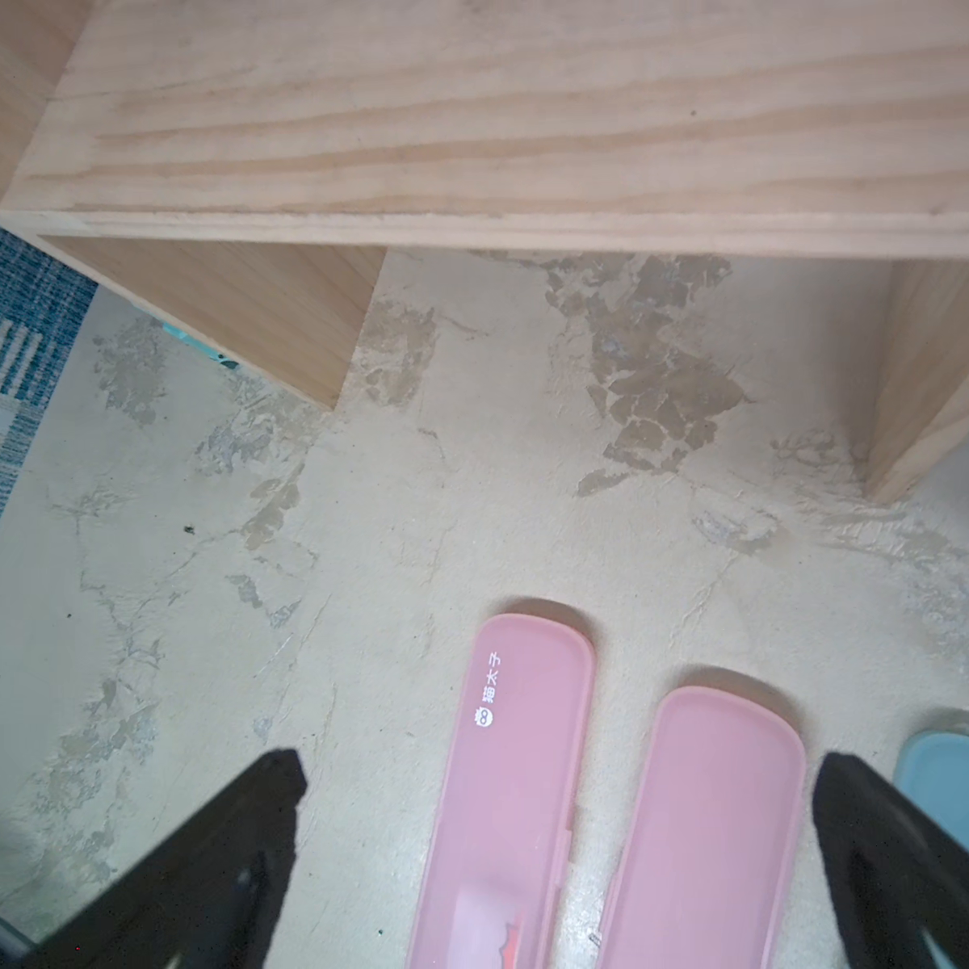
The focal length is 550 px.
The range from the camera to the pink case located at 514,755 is 0.305 metres.
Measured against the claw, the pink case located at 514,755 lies left.
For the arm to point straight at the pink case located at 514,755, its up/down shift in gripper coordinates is 0.177 metres down.
